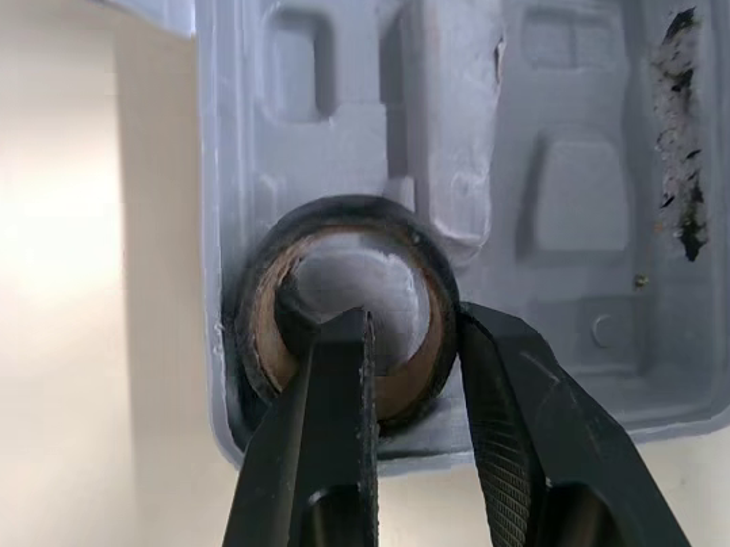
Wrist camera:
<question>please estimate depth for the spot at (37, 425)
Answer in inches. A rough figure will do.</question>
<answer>The distance between the lens and the spot at (37, 425) is 4 inches.</answer>
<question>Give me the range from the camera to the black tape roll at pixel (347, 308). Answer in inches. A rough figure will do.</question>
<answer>The depth of the black tape roll at pixel (347, 308) is 4 inches.</answer>
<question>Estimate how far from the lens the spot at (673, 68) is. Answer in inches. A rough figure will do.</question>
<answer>The camera sees the spot at (673, 68) at a depth of 5 inches.</answer>
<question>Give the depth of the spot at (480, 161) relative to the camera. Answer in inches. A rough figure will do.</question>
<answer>From where the picture was taken, the spot at (480, 161) is about 4 inches away.</answer>
